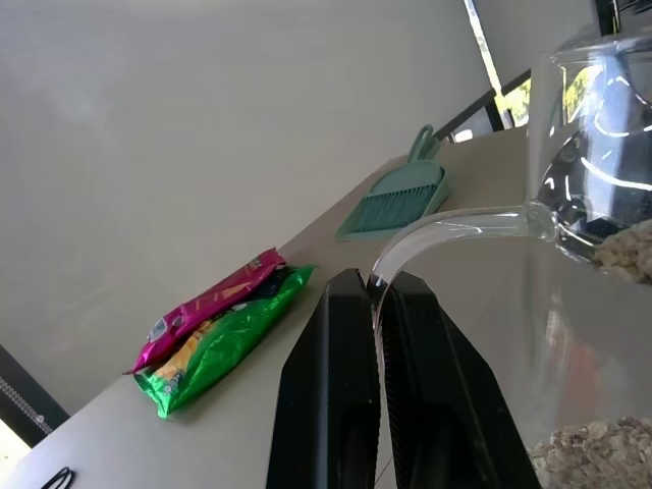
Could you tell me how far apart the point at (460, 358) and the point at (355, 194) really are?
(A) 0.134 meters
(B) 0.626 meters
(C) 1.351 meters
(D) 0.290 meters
B
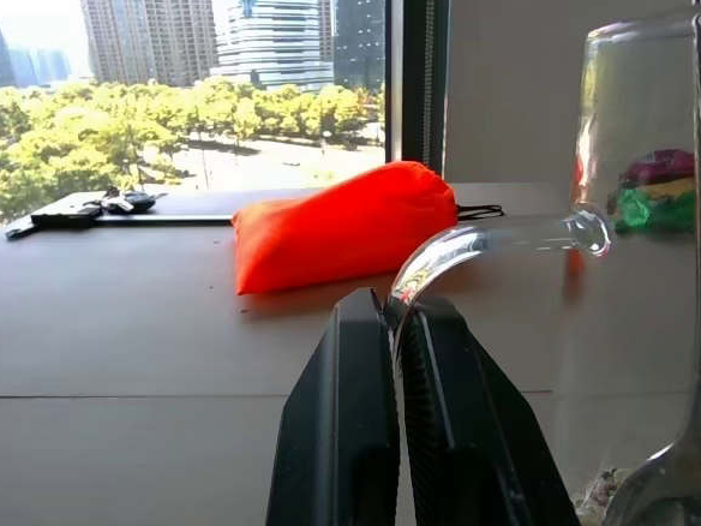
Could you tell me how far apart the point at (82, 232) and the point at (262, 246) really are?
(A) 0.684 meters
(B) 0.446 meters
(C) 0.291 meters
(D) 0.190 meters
C
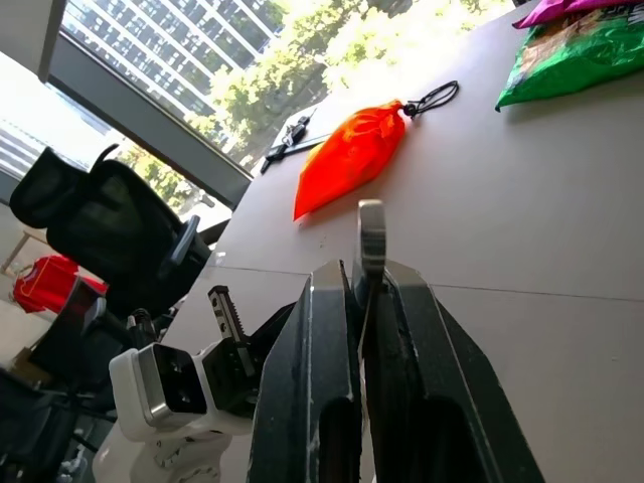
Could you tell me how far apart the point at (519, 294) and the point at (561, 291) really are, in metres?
0.029 meters
